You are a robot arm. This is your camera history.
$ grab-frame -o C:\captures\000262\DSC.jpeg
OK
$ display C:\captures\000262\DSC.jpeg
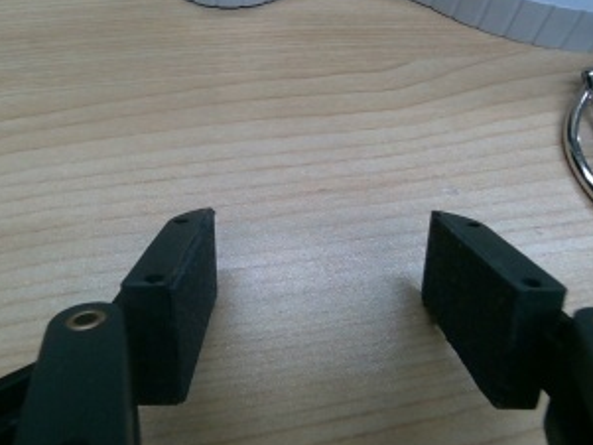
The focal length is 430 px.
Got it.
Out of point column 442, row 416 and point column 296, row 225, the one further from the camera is point column 296, row 225.
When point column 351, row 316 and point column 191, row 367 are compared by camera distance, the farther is point column 351, row 316.
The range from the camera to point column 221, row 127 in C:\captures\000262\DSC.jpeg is 13.6 cm.
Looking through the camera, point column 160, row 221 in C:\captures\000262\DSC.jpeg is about 11.8 cm away.
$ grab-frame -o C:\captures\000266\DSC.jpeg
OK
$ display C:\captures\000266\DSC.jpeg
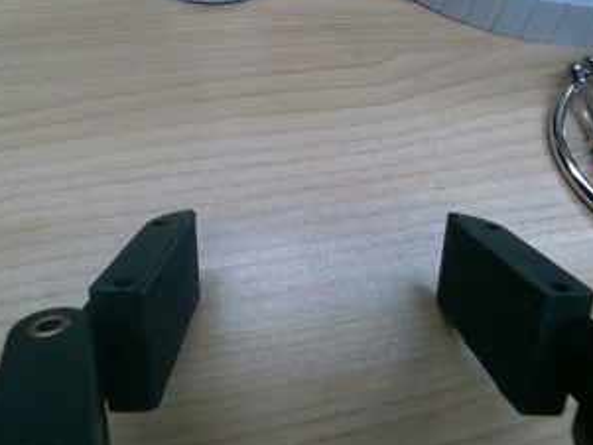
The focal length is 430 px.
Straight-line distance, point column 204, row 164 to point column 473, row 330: 8.4 cm.
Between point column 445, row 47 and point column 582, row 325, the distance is 12.1 cm.
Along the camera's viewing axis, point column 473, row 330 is 8.3 cm out.
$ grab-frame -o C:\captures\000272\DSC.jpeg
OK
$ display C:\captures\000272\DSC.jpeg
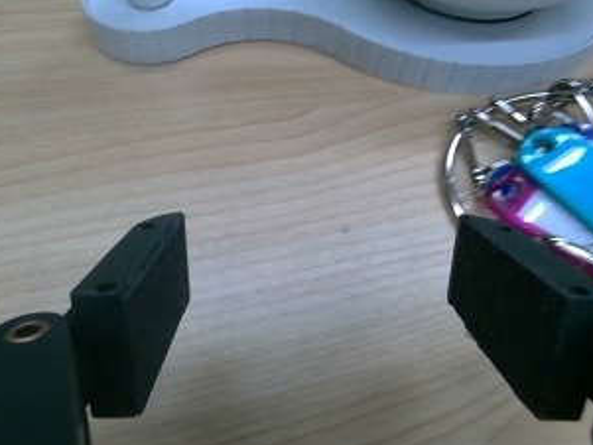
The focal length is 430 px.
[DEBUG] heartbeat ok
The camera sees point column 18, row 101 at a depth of 16.6 cm.
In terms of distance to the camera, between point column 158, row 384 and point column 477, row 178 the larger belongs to point column 477, row 178.
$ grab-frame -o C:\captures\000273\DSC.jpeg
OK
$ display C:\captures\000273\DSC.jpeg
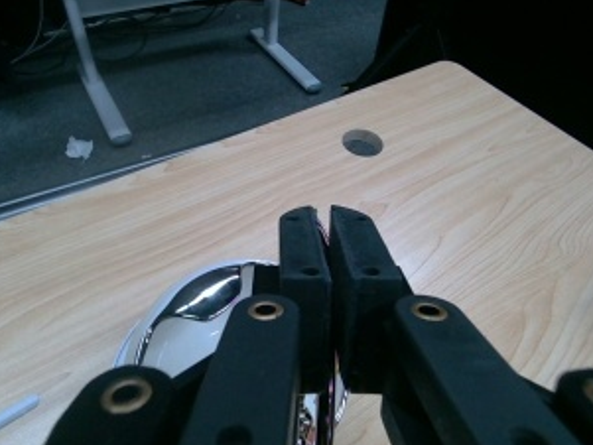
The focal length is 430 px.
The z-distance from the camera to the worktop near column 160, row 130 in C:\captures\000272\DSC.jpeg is 16.3 cm.
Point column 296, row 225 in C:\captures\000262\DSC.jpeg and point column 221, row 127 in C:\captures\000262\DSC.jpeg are 4.3 cm apart.
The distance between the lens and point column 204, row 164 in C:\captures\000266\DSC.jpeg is 12.7 cm.
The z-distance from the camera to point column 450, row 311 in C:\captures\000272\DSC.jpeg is 13.4 cm.
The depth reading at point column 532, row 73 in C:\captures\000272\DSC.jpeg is 18.1 cm.
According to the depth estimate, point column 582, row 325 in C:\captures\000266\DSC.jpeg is 6.5 cm from the camera.
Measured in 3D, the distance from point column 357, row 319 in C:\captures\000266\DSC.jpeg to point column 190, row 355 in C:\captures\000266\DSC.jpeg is 4.1 cm.
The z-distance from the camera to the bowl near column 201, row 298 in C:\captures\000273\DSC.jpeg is 23.6 cm.
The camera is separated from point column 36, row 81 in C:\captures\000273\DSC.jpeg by 157.7 cm.
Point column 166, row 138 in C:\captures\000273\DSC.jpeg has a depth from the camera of 146.6 cm.
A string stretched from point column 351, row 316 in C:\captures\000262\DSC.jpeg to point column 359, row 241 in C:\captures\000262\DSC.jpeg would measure 2.1 cm.
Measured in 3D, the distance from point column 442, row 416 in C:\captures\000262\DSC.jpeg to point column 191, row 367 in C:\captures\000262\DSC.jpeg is 5.8 cm.
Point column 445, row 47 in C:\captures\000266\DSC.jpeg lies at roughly 15.6 cm from the camera.
